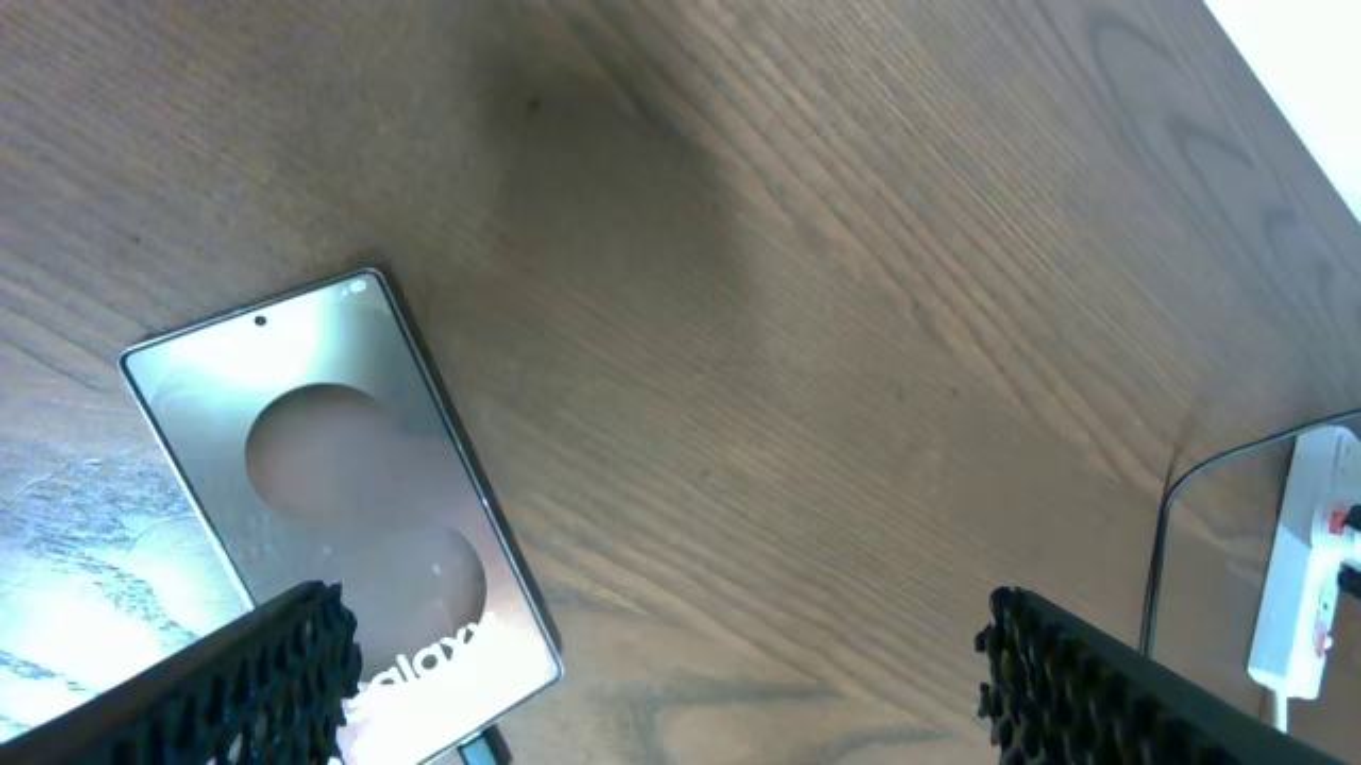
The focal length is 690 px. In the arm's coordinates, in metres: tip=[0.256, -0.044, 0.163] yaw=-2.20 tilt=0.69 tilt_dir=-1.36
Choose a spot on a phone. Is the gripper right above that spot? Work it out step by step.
Phone: pixel (300, 417)
Going straight down, the gripper lands at: (447, 494)
Error right in the picture ~ -0.047 m
Error up in the picture ~ 0.027 m
Picture right, in the arm's axes = (cos(yaw), sin(yaw)) = (cos(-2.20), sin(-2.20)) = (-0.589, -0.808)
Picture up, in the arm's axes = (-sin(yaw), cos(yaw)) = (0.808, -0.589)
Move = error right * picture right + error up * picture up = -0.047 * (-0.589, -0.808) + 0.027 * (0.808, -0.589) = (0.049, 0.022) m
New position = tip + move = (0.256, -0.044) + (0.049, 0.022) = (0.305, -0.022) m
Distance to move = sqrt(0.049**2 + 0.022**2) = 0.054 m
Lined up (within 0.02 m)? 0.054 >= 0.02, so no
